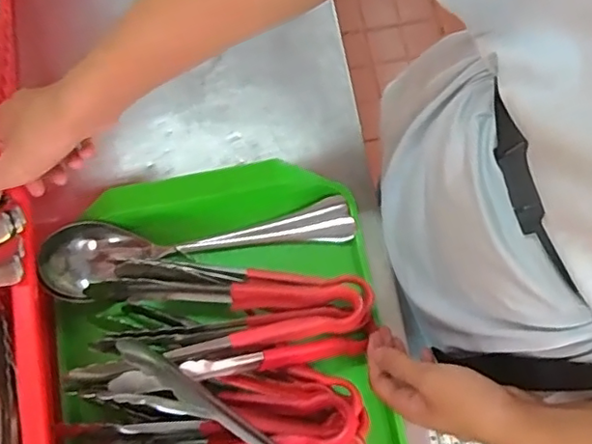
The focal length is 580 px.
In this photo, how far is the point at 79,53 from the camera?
0.66 meters

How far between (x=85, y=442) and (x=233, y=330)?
153 mm

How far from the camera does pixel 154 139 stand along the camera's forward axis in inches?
23.60

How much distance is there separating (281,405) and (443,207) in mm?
198

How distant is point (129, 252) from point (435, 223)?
0.28 meters

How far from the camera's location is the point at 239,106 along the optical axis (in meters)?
0.61

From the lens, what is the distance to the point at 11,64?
0.58m

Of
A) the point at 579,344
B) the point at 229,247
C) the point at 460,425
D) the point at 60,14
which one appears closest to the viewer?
the point at 579,344

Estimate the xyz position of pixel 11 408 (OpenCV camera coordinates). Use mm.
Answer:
(-250, 164, 511)

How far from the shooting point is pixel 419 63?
0.48m

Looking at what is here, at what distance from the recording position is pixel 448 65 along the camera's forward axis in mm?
435

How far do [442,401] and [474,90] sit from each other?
8.71 inches

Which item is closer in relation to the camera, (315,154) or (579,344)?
(579,344)

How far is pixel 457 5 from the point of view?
1.054ft

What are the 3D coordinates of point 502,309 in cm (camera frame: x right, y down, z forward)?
(14.2, 6.0, 40.2)

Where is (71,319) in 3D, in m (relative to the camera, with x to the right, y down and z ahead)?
(-0.206, 0.090, 0.535)

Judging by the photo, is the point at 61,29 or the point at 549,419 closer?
the point at 549,419

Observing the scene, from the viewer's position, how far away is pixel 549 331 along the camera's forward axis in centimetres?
37.6

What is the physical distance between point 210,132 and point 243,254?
0.14 meters

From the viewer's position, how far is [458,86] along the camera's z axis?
1.316 ft

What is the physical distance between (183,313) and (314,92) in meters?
0.27

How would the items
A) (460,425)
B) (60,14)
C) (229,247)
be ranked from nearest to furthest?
(460,425) < (229,247) < (60,14)
